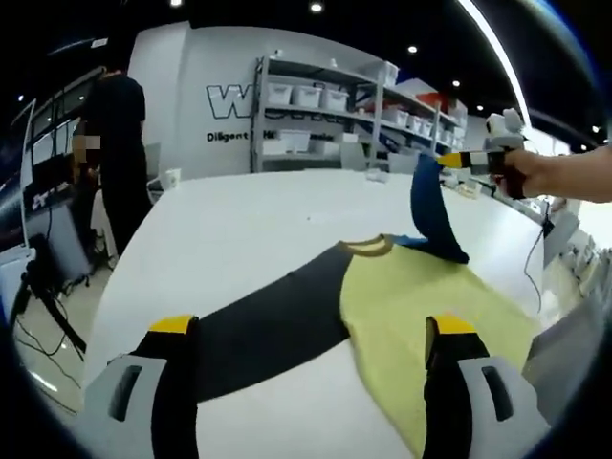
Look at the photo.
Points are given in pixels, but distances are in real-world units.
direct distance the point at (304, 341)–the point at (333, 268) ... 0.5 ft
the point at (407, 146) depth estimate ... 11.7 ft
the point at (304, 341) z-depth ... 0.7 ft
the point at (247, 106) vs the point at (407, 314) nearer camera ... the point at (407, 314)
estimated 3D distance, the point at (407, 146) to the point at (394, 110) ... 4.3 ft
